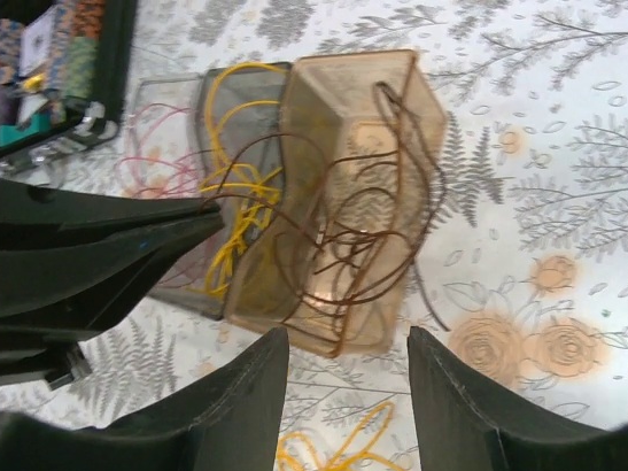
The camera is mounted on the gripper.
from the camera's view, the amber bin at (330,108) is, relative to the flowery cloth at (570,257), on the left.
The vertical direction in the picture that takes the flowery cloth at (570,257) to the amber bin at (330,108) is up.
